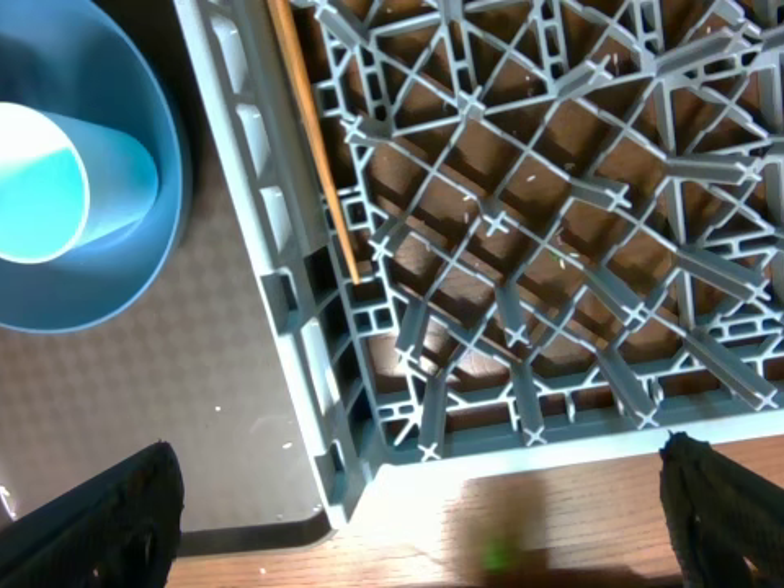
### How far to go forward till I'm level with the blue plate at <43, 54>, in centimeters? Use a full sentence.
For the fingertips to be even with the blue plate at <43, 54>, the arm must advance 28.0 centimeters.

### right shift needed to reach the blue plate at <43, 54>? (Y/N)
N

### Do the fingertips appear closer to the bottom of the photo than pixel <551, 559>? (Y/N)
N.

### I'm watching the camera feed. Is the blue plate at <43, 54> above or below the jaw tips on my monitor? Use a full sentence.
In the frame, the blue plate at <43, 54> is above the jaw tips.

